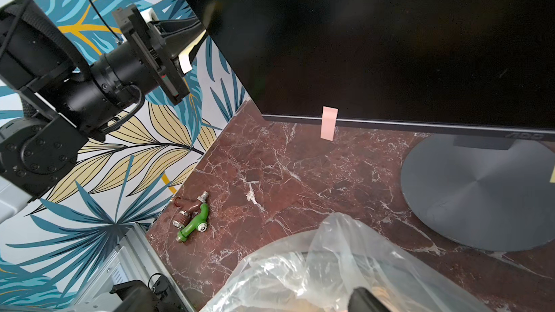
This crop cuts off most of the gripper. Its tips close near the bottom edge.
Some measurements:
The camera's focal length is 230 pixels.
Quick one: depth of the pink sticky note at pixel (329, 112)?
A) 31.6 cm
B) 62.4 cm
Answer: A) 31.6 cm
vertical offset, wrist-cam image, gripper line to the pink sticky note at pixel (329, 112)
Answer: Up: 1.2 cm
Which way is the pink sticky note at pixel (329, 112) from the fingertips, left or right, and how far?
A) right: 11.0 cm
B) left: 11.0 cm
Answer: A) right: 11.0 cm
